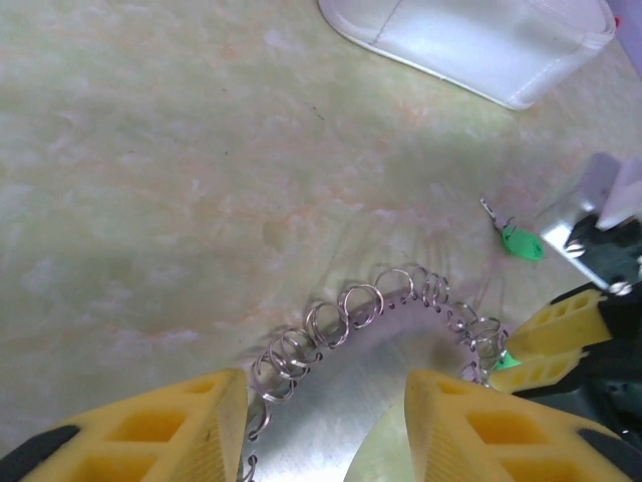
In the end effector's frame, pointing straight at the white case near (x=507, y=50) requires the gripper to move up.
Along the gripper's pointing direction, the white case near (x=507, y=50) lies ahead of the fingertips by 0.30 m.
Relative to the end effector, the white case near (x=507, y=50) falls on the right.
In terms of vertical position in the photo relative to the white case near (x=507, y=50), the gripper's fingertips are further down.
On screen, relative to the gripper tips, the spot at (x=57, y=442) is lower.
